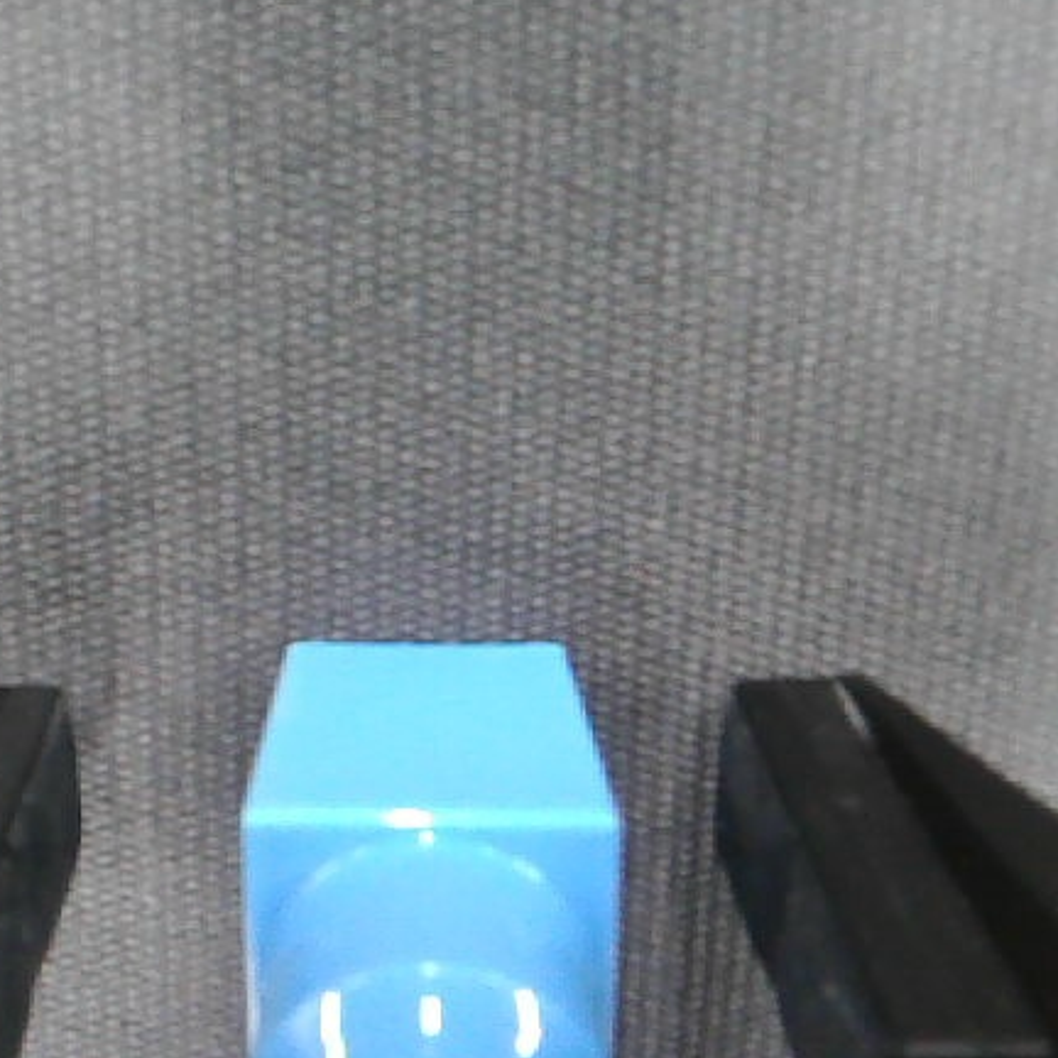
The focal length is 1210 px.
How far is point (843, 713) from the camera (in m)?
0.11
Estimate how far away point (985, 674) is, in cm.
12.9
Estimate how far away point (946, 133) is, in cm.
11.7
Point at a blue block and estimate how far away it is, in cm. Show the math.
Pixel: (434, 829)
Edge pixels: (246, 854), (618, 854)
Span in pixels = 618 - 246 = 372 px
Real span ~ 2.9 cm
Distance = focal length * real span / span in pixels = 1210 * 2.9 / 372 = 9.4 cm
